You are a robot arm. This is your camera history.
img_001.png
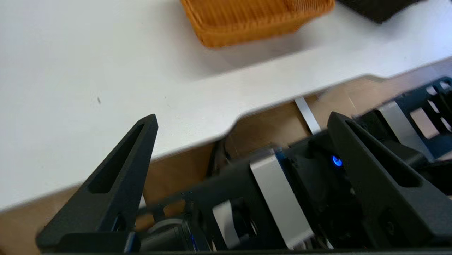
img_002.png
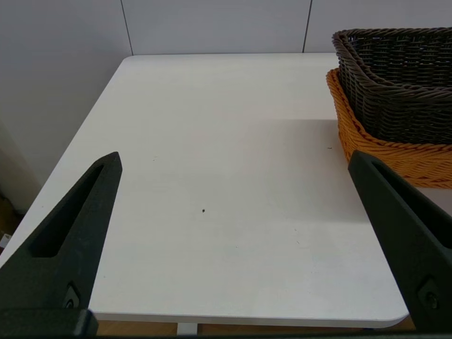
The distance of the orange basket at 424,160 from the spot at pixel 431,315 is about 31.5cm.
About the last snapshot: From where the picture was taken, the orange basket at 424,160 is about 34.0cm away.
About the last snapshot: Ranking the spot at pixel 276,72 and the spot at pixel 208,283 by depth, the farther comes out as the spot at pixel 276,72.
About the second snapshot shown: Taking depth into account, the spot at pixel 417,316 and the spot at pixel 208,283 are 24.0cm apart.
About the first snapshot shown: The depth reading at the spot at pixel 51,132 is 34.6cm.
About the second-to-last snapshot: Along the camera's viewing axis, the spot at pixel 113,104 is 37.9cm out.
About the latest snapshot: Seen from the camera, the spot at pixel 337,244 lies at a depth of 33.4cm.
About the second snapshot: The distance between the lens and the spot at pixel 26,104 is 78.9cm.
